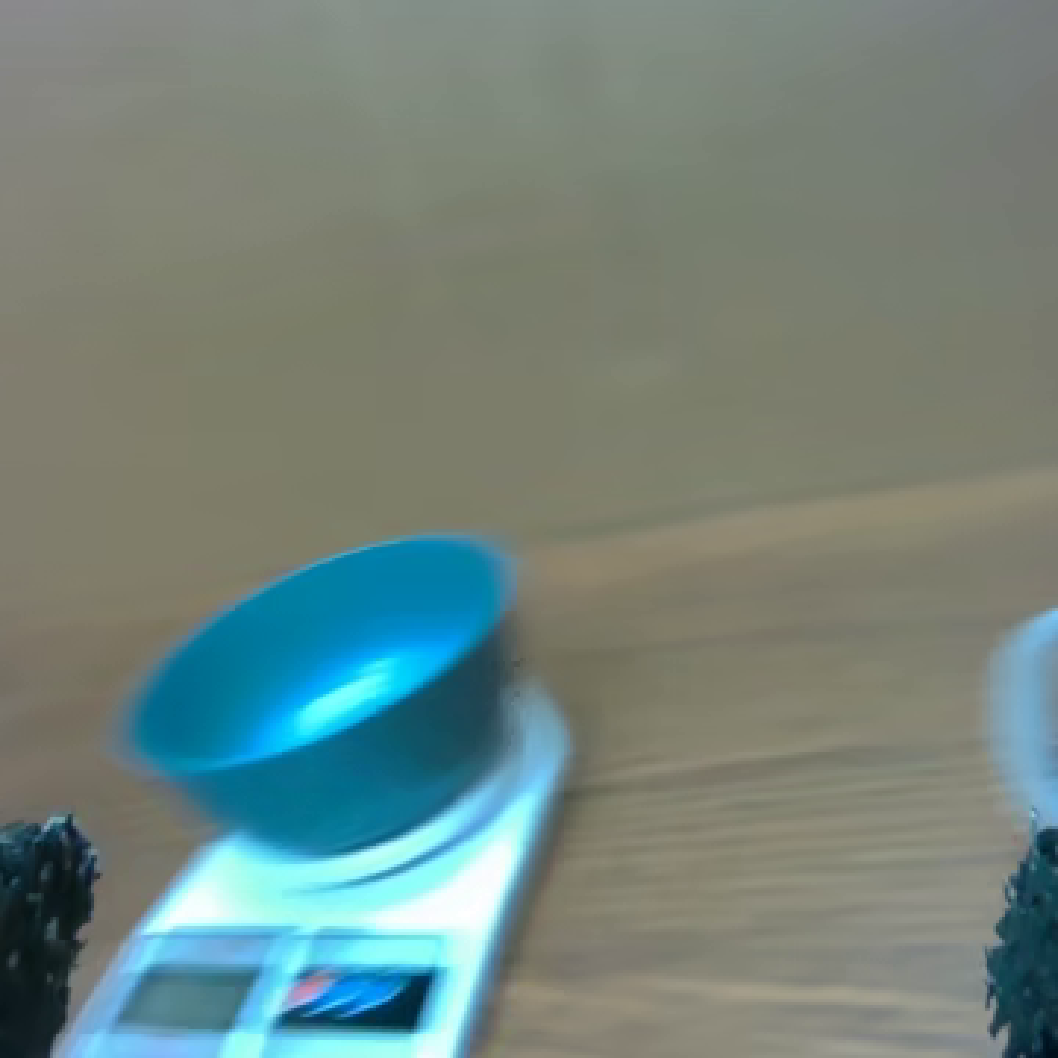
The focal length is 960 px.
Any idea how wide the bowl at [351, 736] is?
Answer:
The bowl at [351, 736]: about 133 mm.
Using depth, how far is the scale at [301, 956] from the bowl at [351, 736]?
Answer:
It's about 92 mm.
